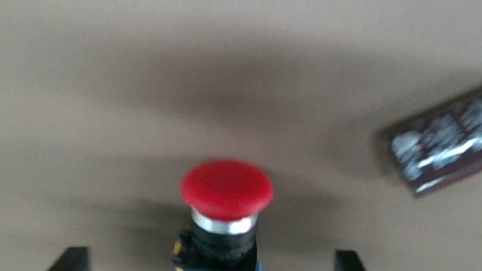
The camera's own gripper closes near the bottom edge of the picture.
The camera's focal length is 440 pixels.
Gripper needs to face the dark brown cylinder. What's the shift across and up/down in centimetres? right: 10.0 / up: 4.7
how far away is the dark brown cylinder from the camera in this shot
(Unit: centimetres) Digits only. 16.8
Tell me how much farther the gripper must advance to line up with the button. (Unit: centimetres) Digits only. 2.0
